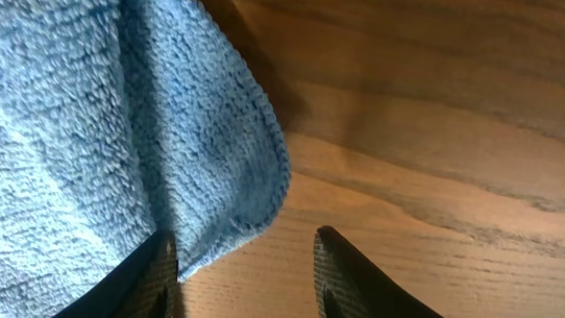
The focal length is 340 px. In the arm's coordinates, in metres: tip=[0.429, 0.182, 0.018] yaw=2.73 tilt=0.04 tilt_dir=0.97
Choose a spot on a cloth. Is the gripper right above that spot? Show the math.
Cloth: pixel (96, 137)
Where the gripper would land: (240, 219)
Gap right in the image ≈ -0.043 m
Gap up in the image ≈ 0.026 m
Image right, in the arm's axes = (cos(yaw), sin(yaw)) = (cos(2.73), sin(2.73)) = (-0.916, 0.400)
Image up, in the arm's axes = (-sin(yaw), cos(yaw)) = (-0.400, -0.916)
Move = gap right × image right + gap up × image up = -0.043 × (-0.916, 0.400) + 0.026 × (-0.400, -0.916) = (0.029, -0.041) m
New position = tip + move = (0.429, 0.182) + (0.029, -0.041) = (0.458, 0.141) m
Distance to move = √(0.029² + (-0.041)²) = 0.050 m
Lined up (within 0.02 m)? 0.050 ≥ 0.02, so no
